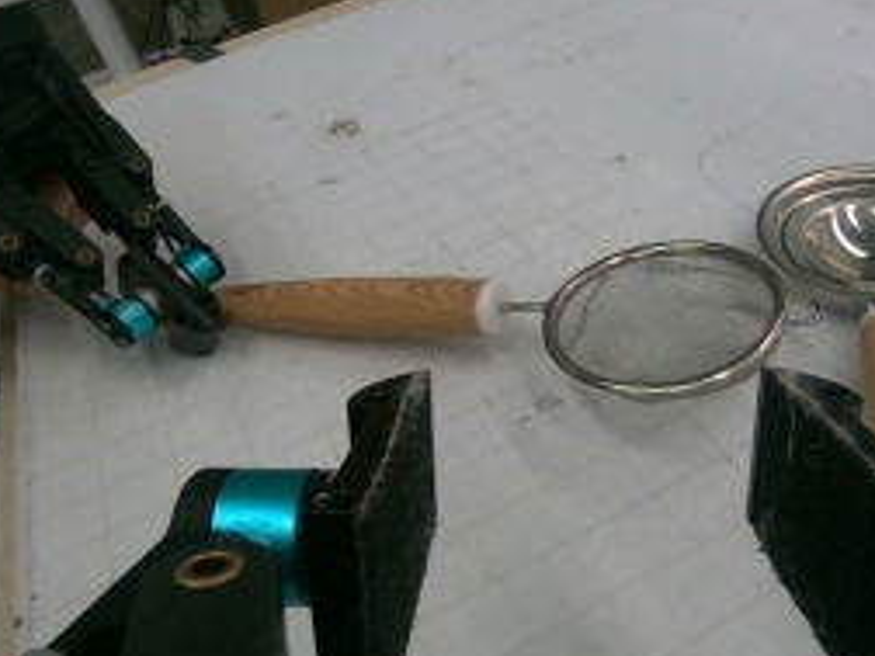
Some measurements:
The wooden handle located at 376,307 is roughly 0.019 meters across.
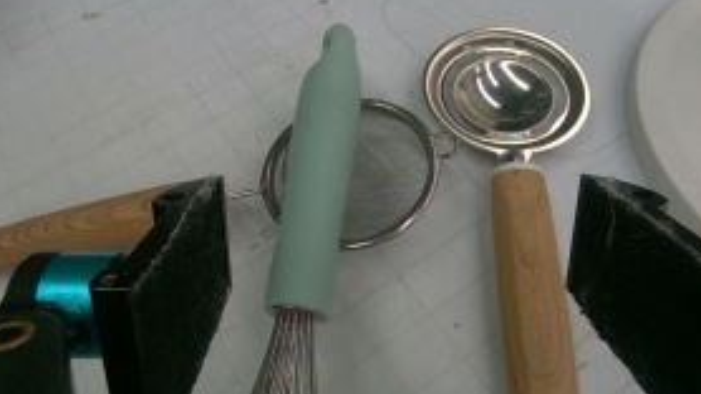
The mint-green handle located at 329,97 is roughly 0.022 meters across.
